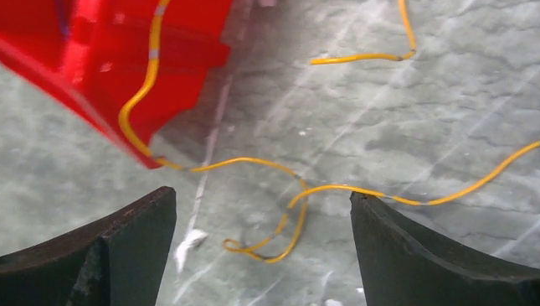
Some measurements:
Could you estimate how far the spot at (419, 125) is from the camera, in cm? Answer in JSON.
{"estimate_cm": 14.3}

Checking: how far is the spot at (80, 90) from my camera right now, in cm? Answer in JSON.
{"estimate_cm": 10.8}

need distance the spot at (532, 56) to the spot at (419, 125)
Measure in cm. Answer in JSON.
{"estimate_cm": 4.4}

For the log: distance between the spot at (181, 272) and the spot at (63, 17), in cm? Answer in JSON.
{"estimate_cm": 15.5}

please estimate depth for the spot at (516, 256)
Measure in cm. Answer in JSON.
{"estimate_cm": 13.6}

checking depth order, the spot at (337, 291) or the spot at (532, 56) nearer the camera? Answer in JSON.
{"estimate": "spot at (532, 56)"}

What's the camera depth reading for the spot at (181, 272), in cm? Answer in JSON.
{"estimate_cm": 20.7}

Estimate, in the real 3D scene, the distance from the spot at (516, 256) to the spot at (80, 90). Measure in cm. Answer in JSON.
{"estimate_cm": 16.3}

